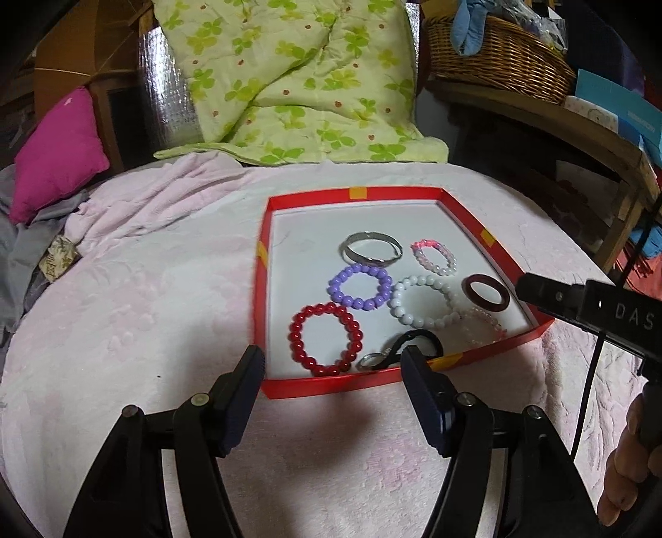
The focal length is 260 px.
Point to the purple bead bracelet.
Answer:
[360, 287]

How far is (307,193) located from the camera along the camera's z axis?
1.097ft

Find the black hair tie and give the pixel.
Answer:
(398, 345)

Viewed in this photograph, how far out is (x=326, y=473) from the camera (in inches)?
5.08

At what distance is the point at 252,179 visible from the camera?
0.480m

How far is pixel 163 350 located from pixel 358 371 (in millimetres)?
178

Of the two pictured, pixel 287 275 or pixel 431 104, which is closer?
pixel 287 275

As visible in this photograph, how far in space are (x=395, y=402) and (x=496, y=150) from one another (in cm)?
105.0

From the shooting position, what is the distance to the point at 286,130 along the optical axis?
2.011 ft

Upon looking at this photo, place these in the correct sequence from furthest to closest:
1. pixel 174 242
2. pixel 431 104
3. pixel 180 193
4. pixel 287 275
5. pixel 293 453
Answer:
1. pixel 431 104
2. pixel 180 193
3. pixel 174 242
4. pixel 287 275
5. pixel 293 453

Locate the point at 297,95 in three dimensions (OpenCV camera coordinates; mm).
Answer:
(-96, -551, 589)

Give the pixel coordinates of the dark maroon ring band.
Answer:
(486, 292)

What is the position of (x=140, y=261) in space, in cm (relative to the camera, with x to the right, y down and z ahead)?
(-28.0, -3.3, 29.7)

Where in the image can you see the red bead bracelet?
[326, 339]

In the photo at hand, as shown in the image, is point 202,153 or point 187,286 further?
point 202,153

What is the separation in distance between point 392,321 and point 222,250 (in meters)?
0.220

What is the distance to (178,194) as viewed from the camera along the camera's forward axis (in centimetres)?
39.7

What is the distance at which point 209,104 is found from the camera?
0.575 m

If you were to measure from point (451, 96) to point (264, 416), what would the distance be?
967 mm

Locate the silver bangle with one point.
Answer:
[371, 250]

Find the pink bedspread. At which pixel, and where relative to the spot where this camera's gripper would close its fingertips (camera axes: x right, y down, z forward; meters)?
(145,290), offset (-0.225, -0.028, 0.119)

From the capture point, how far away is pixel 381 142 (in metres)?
0.614

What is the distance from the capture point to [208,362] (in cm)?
19.0
